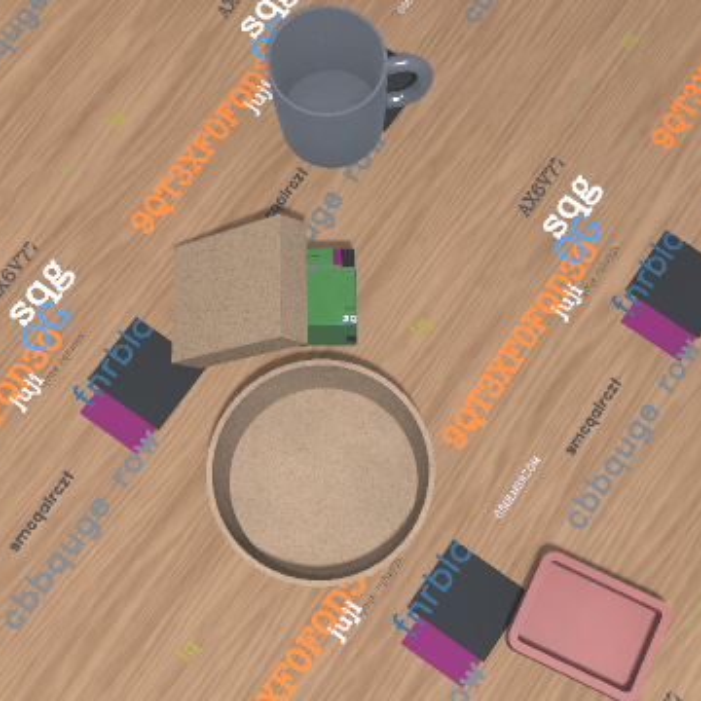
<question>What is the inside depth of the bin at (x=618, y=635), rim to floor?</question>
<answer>1.8 cm</answer>
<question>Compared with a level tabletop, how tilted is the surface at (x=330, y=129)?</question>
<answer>89 degrees</answer>
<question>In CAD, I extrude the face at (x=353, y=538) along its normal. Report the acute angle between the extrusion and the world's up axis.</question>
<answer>0 degrees</answer>
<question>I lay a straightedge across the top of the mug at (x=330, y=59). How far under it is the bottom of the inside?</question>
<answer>7.7 cm</answer>
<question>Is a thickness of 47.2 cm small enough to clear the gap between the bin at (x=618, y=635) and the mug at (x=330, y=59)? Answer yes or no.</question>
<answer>no</answer>
